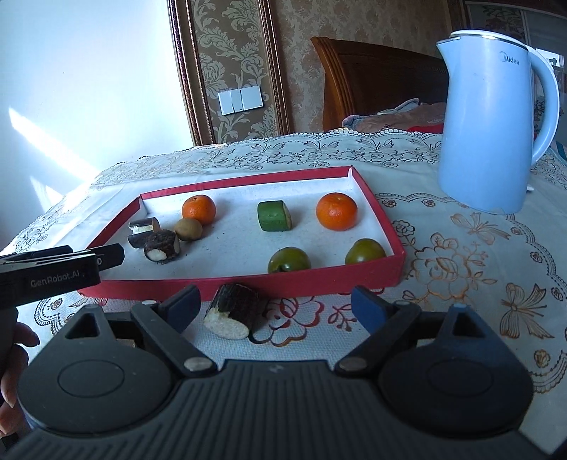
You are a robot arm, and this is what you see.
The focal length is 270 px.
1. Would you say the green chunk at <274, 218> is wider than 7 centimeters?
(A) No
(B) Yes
A
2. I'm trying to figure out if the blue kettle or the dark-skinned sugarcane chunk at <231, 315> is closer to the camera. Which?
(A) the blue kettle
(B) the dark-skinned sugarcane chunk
B
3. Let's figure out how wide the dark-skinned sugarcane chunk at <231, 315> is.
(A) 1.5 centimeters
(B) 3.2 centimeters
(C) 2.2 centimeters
B
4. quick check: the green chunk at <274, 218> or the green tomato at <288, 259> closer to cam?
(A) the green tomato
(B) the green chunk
A
